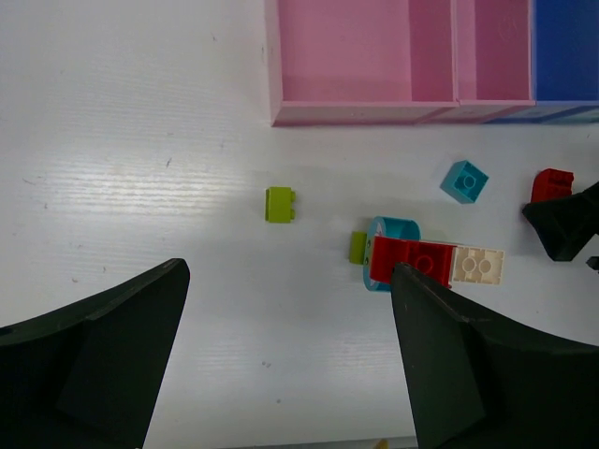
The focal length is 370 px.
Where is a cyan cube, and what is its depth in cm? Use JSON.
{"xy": [464, 181], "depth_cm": 36.6}
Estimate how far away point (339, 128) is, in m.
0.36
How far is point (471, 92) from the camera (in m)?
0.38
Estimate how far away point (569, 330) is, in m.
0.42
